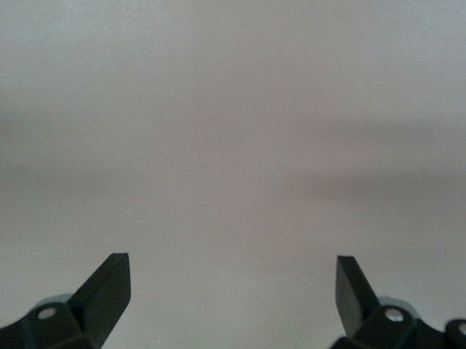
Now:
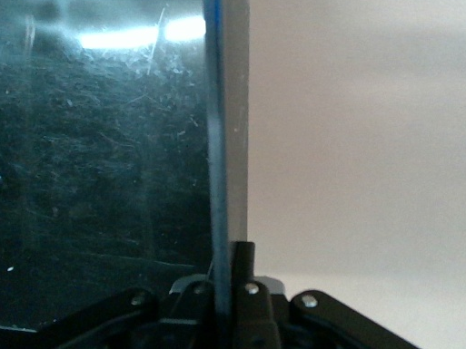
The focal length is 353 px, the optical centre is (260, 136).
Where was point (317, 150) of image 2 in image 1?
[335, 115]
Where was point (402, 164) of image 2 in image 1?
[385, 124]
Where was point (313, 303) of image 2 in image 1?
on the gripper
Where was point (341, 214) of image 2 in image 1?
[349, 158]
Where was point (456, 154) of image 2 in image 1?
[416, 118]
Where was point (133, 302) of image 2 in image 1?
on the gripper
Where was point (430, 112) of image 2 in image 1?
[399, 92]
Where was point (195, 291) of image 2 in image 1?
on the gripper
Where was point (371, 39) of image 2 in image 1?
[364, 49]
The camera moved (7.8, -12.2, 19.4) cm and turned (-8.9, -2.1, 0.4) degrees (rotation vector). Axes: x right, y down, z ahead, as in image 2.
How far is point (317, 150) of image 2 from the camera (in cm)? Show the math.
Match in image 1: (335, 115)
Lens distortion: small
Corrected for the turn = (335, 115) rotated by (8.9, 2.1, -0.4) degrees = (350, 58)
Parallax in y = 58 − 150 = -92 px
Pixels from centre = 58 − 136 = -78 px
Depth = (focal length × move down − pixels from centre × move ahead) / parallax = (353 × (-12.2) − (-78) × 19.4) / (-92) = (-4306.6 − (-1513.2)) / (-92) = -2793.4 / (-92) = 30.4 cm
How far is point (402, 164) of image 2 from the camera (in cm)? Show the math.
Match in image 1: (385, 124)
Lens distortion: small
Corrected for the turn = (385, 124) rotated by (8.9, 2.1, -0.4) degrees = (402, 67)
Parallax in y = 67 − 164 = -97 px
Pixels from centre = 67 − 136 = -69 px
Depth = (focal length × move down − pixels from centre × move ahead) / parallax = (353 × (-12.2) − (-69) × 19.4) / (-97) = (-4306.6 − (-1338.6)) / (-97) = -2968 / (-97) = 30.6 cm
